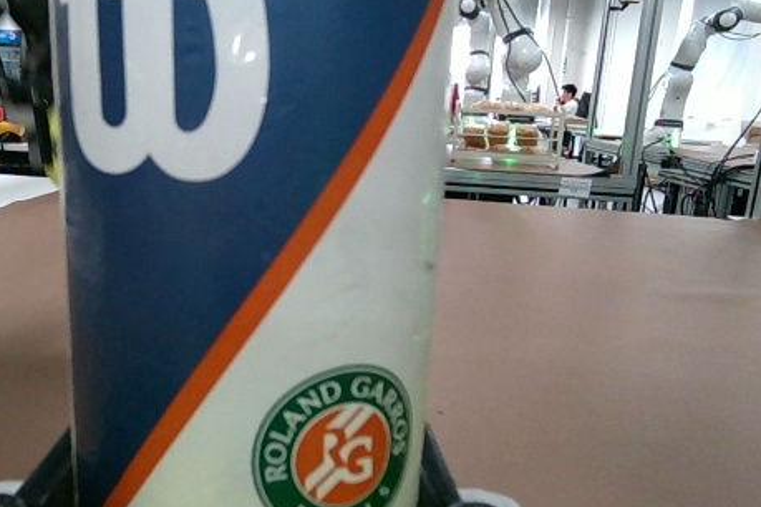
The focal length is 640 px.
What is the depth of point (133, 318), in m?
0.100
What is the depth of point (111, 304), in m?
0.102
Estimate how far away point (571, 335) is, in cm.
50.4
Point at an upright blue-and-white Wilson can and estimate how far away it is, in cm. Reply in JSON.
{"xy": [254, 236], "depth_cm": 9.4}
